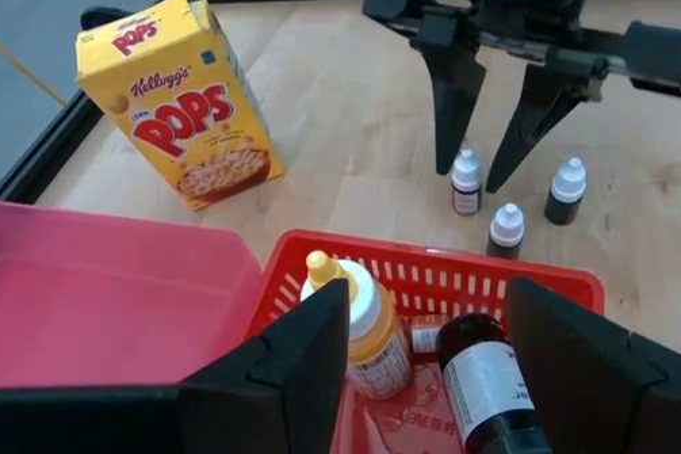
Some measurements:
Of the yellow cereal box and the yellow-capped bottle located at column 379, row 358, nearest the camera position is the yellow-capped bottle.
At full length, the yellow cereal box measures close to 127mm.
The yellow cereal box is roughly 75mm across.
